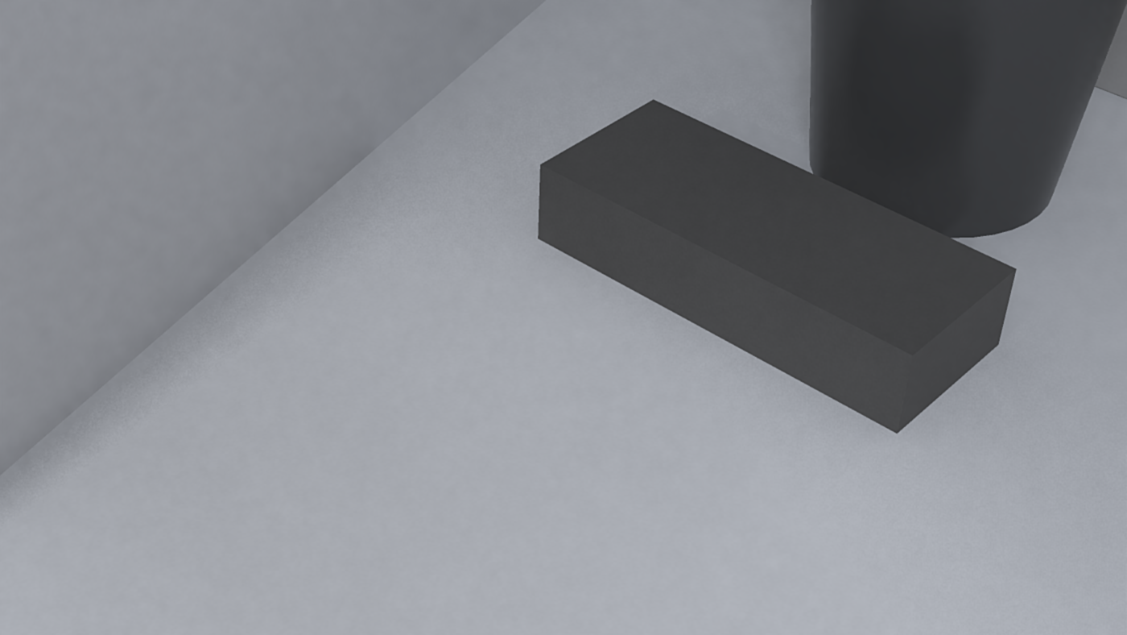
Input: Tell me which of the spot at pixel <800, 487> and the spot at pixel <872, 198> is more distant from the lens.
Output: spot at pixel <872, 198>
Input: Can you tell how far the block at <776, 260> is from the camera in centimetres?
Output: 34.7
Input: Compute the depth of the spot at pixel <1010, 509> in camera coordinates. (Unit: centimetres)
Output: 32.0
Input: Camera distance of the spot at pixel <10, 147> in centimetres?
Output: 29.3
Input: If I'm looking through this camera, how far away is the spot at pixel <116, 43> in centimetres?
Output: 31.1
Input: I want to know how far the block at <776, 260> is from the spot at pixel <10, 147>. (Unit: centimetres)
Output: 14.6
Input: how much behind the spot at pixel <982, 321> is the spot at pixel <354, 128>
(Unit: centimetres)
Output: 5.3
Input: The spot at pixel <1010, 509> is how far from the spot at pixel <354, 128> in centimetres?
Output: 17.0
